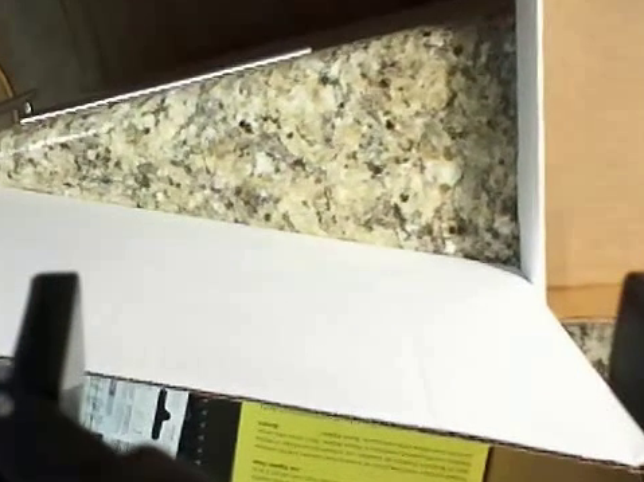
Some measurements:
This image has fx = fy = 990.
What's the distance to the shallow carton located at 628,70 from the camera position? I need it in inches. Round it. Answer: It's 22 in away.
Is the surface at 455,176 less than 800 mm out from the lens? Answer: Yes.
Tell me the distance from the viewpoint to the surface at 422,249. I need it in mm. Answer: Estimated at 589 mm.
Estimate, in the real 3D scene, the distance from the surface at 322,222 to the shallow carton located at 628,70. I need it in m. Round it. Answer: Looks like 0.18 m.
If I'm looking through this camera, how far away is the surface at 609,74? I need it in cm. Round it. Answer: Close to 56 cm.
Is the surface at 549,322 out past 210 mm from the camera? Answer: Yes.
